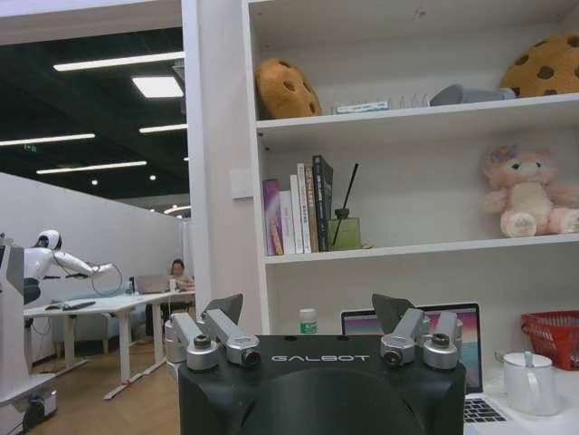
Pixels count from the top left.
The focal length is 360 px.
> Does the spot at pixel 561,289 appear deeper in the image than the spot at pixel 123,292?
no
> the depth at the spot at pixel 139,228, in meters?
6.13
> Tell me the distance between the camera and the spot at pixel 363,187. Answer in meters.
1.12
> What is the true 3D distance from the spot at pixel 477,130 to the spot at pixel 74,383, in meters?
3.88
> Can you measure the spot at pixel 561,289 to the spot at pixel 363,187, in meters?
0.66
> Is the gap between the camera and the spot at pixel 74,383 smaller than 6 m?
yes
